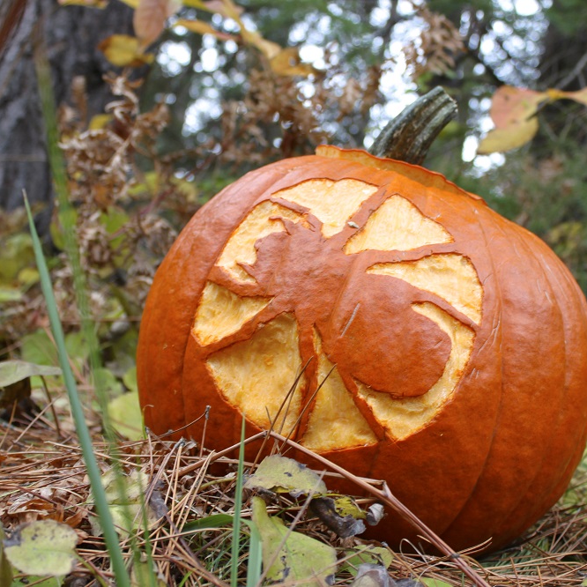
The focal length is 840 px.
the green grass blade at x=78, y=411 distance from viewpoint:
36 centimeters.
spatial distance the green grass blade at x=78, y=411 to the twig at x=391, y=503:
18 centimeters.
